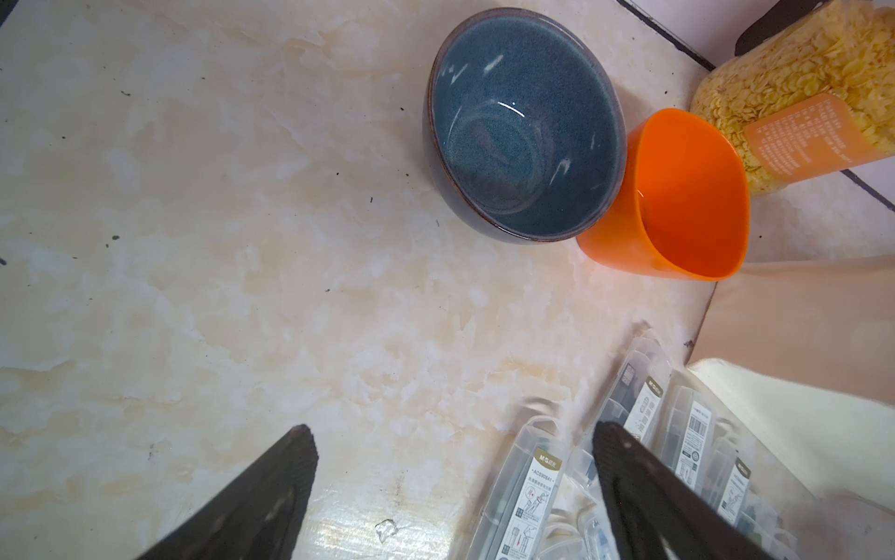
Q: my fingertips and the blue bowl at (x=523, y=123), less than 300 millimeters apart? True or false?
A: True.
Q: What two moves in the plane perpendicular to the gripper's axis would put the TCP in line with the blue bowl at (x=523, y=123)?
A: 58 millimeters to the right, 72 millimeters up.
